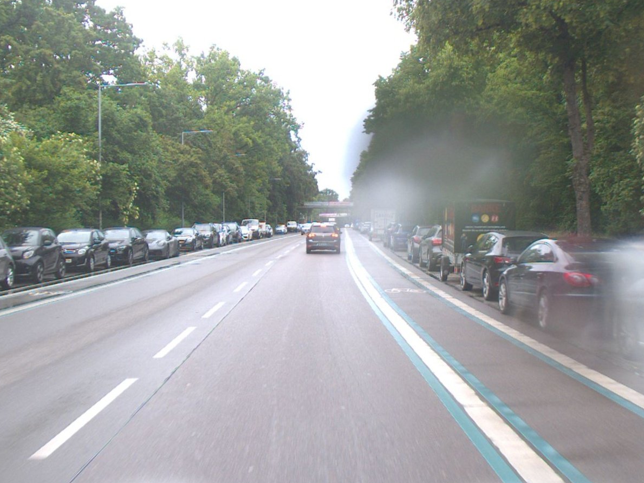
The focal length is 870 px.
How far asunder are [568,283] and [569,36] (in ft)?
36.8

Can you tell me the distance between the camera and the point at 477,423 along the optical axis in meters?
6.99

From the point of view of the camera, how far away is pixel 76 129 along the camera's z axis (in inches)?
1855

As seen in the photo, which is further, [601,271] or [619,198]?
[619,198]

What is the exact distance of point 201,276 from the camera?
26100mm

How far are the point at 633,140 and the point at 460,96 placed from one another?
14.8 meters

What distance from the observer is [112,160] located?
1843 inches

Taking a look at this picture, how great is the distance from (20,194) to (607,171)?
22.2m

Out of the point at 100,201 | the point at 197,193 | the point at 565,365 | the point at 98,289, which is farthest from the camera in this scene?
the point at 197,193

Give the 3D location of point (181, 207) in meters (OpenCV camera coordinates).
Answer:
(-10.37, -2.39, 65.03)

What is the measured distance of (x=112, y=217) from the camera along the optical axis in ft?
160

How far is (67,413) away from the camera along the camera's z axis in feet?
23.6

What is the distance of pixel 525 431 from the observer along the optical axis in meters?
6.66

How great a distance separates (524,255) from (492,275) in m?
3.32

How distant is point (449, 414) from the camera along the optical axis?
7145mm

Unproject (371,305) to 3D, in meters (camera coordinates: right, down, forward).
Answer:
(0.97, 1.18, 17.10)

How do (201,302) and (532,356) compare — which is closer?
(532,356)

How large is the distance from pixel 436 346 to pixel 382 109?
151ft

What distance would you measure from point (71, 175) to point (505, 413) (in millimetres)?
31769

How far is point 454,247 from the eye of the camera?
953 inches

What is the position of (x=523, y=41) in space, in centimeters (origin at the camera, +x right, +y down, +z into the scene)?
(572, -540, 2464)

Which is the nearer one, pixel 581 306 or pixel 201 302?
pixel 581 306

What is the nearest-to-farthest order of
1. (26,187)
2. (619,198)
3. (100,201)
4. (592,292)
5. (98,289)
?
(592,292), (98,289), (619,198), (26,187), (100,201)
